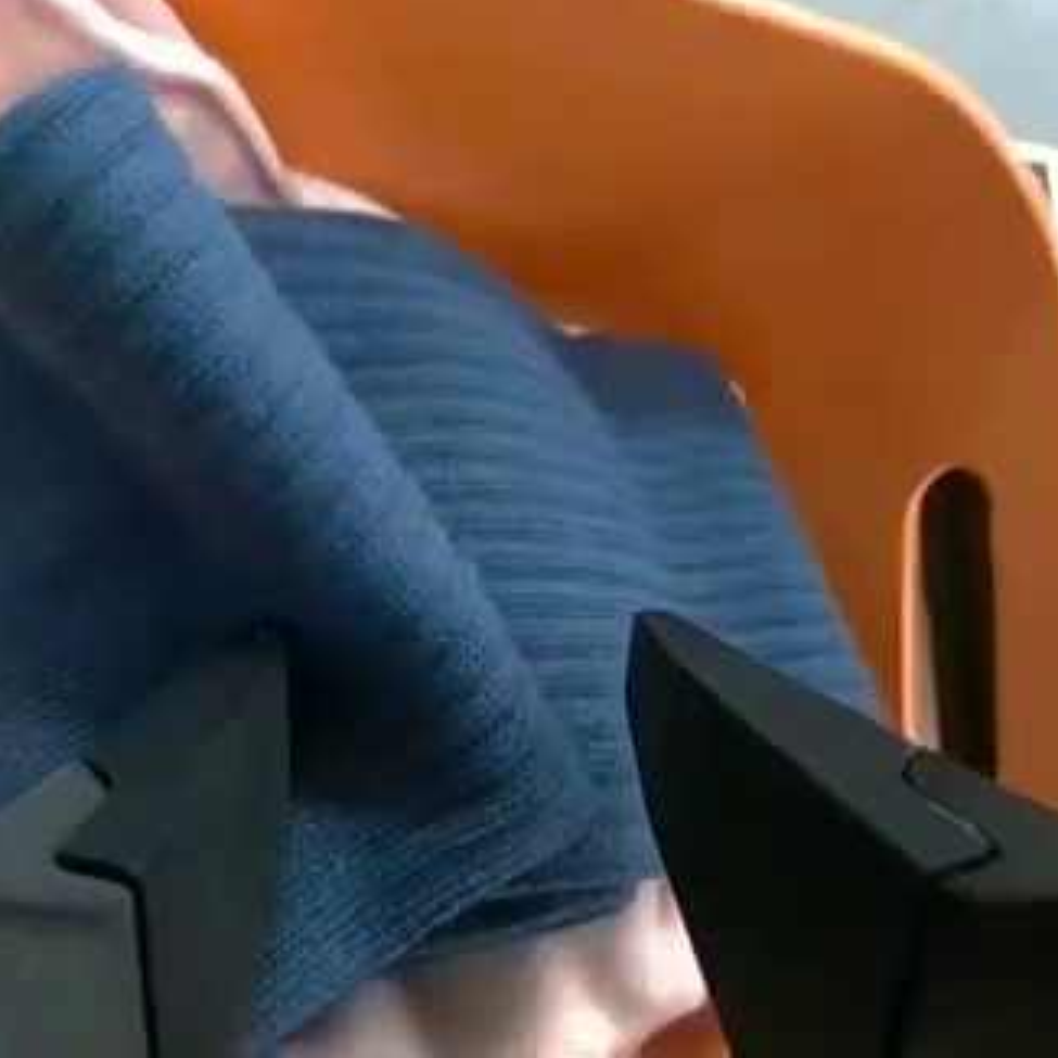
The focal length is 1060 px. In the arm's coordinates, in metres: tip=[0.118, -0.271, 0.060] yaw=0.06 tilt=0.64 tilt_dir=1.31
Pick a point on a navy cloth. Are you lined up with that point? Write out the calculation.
Navy cloth: at (421, 668)
Going straight down, the gripper lands at: (477, 650)
Offset right in the image ≈ -0.008 m
Offset up in the image ≈ -0.003 m
Image right, in the arm's axes = (cos(yaw), sin(yaw)) = (cos(0.06), sin(0.06)) = (0.998, 0.060)
Image up, in the arm's axes = (-sin(yaw), cos(yaw)) = (-0.060, 0.998)
Move = offset right · image right + offset up · image up = -0.008 · (0.998, 0.060) + (-0.003) · (-0.060, 0.998) = (-0.008, -0.003) m
Target = tip + move = (0.118, -0.271) + (-0.008, -0.003) = (0.110, -0.274) m
Distance to move = √((-0.008)² + (-0.003)²) = 0.009 m
Lined up (within 0.02 m)? 0.009 < 0.02, so yes
